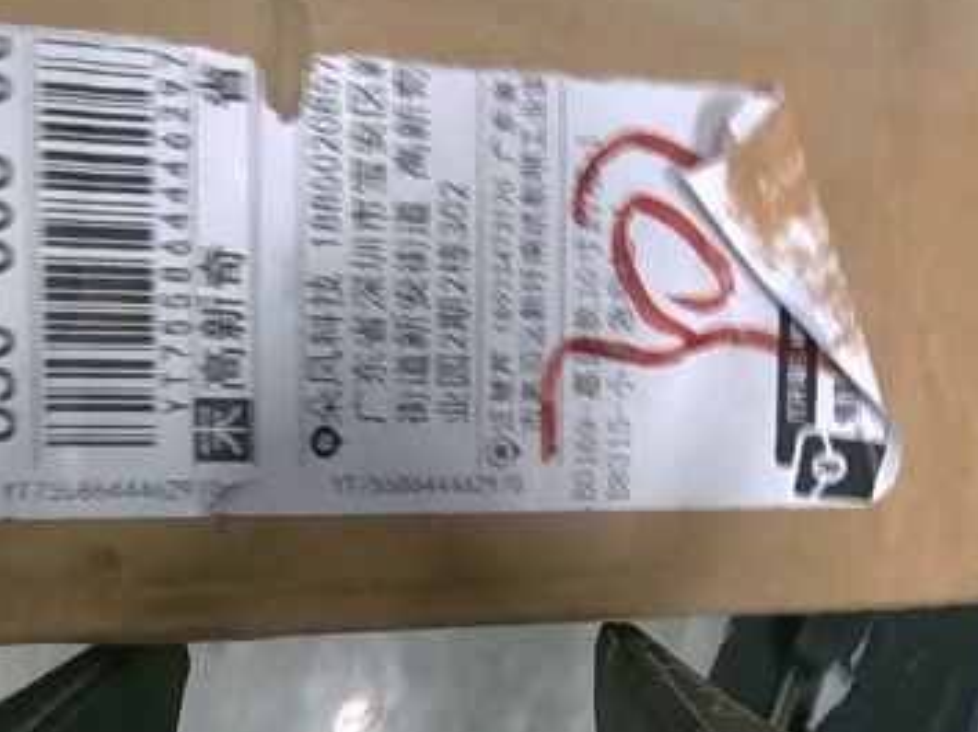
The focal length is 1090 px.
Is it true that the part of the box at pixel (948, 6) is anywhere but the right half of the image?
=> no
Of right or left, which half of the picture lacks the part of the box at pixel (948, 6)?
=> left
